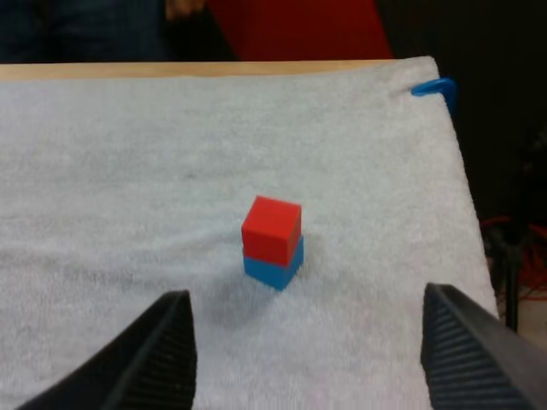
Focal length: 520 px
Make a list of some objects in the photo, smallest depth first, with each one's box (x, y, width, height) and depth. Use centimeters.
1. red cube: [242, 196, 60, 71], 41.8 cm
2. blue cube: [244, 236, 60, 54], 45.8 cm
3. white cloth: [0, 58, 495, 352], 56.1 cm
4. blue plastic clip: [411, 78, 46, 37], 66.4 cm

